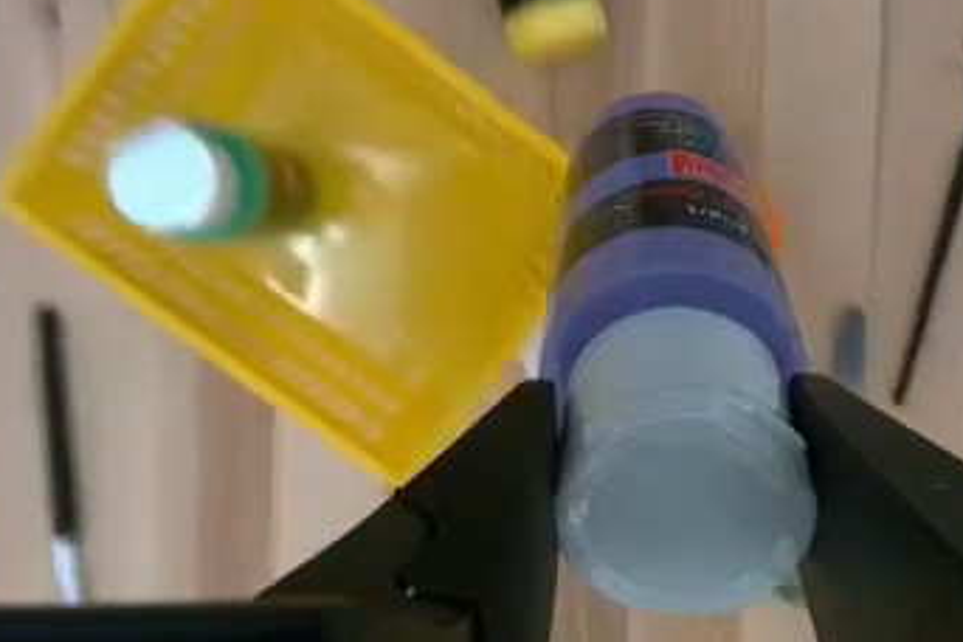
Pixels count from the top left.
In the OpenGL convention, where the camera looks down the negative z axis, which object has the more negative z value, the white cap at (170,175) or the purple paint bottle at (668,347)? The white cap
To get the white cap at (170,175) sharp after focusing on the purple paint bottle at (668,347), would the focus have to move farther out? Yes
Suppose the purple paint bottle at (668,347) and the white cap at (170,175) swapped spots. In the image, which side of the purple paint bottle at (668,347) would the white cap at (170,175) then be on: left or right? Right
Suppose the robot picks up the white cap at (170,175), then the purple paint bottle at (668,347). Which way does its hand move between the picks, right or left? Right
